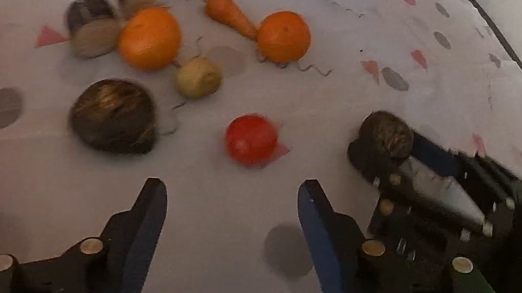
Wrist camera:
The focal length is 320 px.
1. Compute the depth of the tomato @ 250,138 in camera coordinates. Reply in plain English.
The tomato @ 250,138 has a depth from the camera of 16.4 cm.
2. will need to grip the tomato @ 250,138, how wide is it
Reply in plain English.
The real-world width of the tomato @ 250,138 is close to 3.0 cm.
